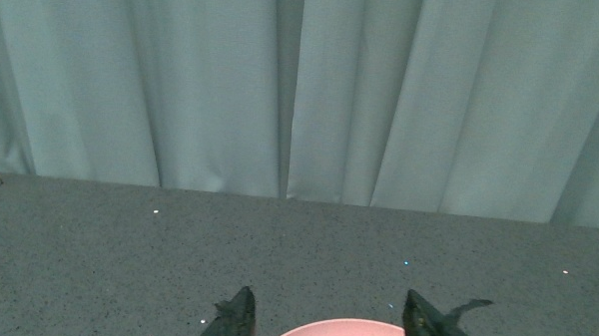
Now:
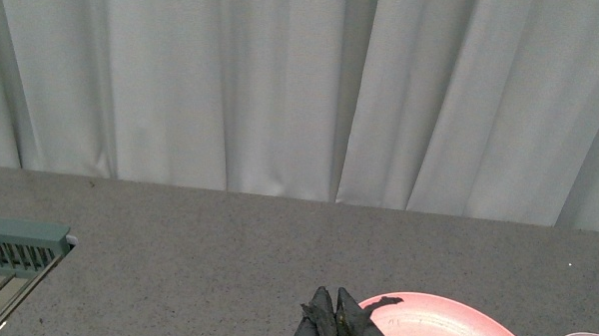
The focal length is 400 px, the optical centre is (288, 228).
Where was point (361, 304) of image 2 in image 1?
out of view
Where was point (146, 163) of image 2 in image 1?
[64, 155]
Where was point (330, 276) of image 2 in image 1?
[261, 293]
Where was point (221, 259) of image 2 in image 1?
[127, 274]
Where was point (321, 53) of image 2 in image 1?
[251, 14]
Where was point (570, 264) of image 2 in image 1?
[566, 272]
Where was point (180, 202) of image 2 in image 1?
[99, 202]
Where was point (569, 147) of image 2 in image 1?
[565, 126]
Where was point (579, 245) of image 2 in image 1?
[578, 247]
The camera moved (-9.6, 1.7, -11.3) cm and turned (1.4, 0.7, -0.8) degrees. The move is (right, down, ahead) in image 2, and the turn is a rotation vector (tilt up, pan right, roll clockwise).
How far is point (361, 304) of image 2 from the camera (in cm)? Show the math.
In image 1: out of view, so can't triangulate
Estimated depth ≈ 46.3 cm
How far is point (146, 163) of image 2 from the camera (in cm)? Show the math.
In image 1: (64, 155)
Lens distortion: small
Corrected for the turn = (64, 155) rotated by (-1.4, -0.7, 0.8) degrees = (59, 161)
Parallax in x = 59 − 146 = -87 px
Pixels from centre = 59 − 288 = -229 px
Depth = (focal length × move right − pixels from centre × move ahead) ÷ parallax = (400 × (-9.6) − (-229) × (-11.3)) ÷ (-87) = (-3840 − 2587.7) ÷ (-87) = -6427.7 ÷ (-87) = 73.9 cm
